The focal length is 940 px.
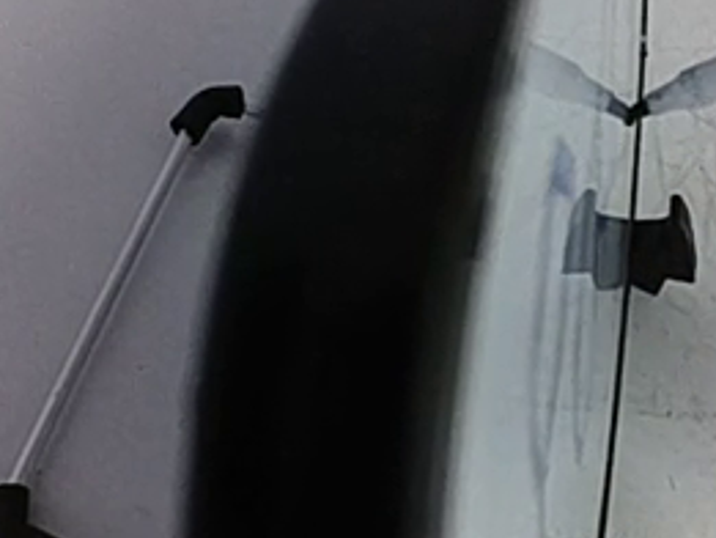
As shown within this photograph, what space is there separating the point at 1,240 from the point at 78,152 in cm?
4.0

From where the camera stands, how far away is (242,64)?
0.323m

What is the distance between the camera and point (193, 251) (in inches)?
10.82

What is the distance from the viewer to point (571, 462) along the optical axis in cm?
25.9

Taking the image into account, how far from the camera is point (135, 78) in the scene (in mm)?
306

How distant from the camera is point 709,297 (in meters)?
0.316

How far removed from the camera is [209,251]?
27.7 cm

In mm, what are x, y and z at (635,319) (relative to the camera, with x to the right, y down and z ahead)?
(92, 17, 301)

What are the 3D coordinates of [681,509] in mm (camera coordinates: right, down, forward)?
(97, 73, 264)

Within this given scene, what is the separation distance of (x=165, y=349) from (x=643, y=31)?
0.267 metres

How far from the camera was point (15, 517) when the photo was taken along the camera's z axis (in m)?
0.216

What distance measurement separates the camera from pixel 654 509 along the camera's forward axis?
0.262 m

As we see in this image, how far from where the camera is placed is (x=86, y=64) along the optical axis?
0.304m

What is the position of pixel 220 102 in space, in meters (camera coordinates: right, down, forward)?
(-0.046, -0.055, 0.306)
